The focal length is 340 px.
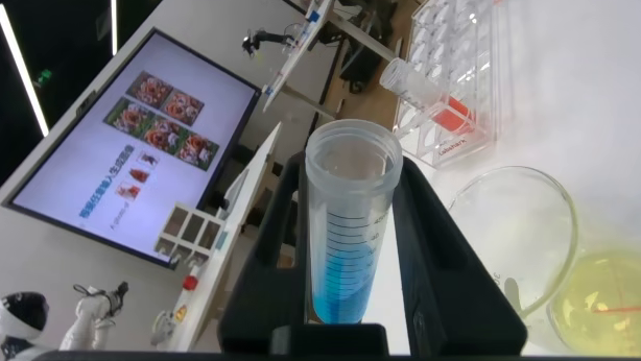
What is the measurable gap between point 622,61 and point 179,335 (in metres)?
1.742

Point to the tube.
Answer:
(349, 225)

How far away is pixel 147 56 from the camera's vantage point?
3.005 m

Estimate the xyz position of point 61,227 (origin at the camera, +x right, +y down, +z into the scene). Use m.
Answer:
(-1.808, 0.331, 2.324)

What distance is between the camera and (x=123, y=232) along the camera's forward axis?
2465 mm

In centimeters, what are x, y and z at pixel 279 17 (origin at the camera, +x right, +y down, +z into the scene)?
(-52.3, -208.1, 425.9)

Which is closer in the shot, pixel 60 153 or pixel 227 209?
pixel 227 209

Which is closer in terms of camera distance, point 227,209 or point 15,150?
point 227,209

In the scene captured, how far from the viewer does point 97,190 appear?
8.155 feet

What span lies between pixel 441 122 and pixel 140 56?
10.887ft

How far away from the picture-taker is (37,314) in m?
1.488

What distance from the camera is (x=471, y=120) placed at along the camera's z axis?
343 millimetres

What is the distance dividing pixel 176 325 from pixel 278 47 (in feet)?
10.799

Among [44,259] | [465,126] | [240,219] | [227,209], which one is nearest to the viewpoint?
[465,126]

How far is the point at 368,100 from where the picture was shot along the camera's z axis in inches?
112.49

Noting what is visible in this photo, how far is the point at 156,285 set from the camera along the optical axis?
269.5 centimetres

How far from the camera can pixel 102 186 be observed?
2.508m

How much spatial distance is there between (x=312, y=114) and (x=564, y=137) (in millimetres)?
4052
